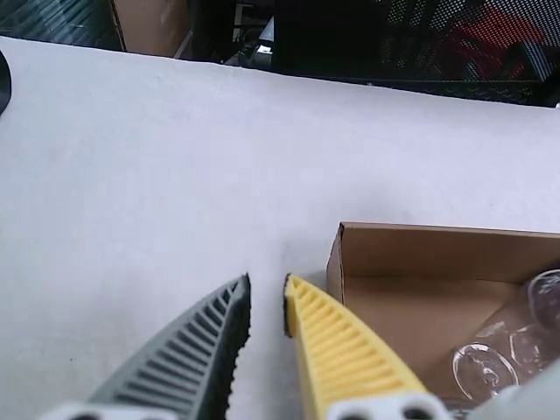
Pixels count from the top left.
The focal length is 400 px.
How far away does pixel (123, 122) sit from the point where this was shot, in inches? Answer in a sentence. The z-distance from the camera to pixel (123, 122) is 11 in.
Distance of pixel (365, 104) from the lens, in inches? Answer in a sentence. Pixel (365, 104) appears at a camera distance of 13 in.
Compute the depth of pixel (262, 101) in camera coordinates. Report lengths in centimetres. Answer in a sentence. Pixel (262, 101) lies at roughly 32 cm from the camera.
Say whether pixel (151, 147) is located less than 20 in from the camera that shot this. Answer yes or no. yes
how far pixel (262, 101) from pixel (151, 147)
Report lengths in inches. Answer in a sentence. The Euclidean distance from pixel (262, 101) to pixel (151, 147) measures 4 in.
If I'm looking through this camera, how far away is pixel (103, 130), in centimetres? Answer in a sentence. The distance between the lens and pixel (103, 130) is 28 cm.
